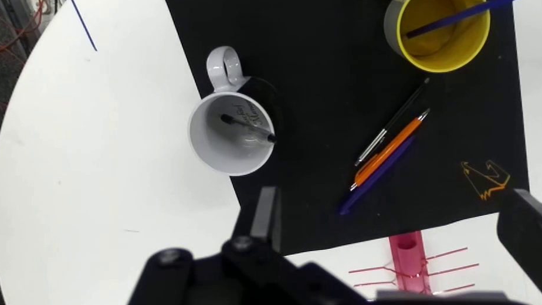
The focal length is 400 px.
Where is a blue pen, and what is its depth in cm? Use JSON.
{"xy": [363, 187], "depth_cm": 50.9}
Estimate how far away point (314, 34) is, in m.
0.459
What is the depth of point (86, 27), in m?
0.471
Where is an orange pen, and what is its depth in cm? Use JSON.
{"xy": [371, 166], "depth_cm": 49.8}
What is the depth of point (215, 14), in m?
0.457
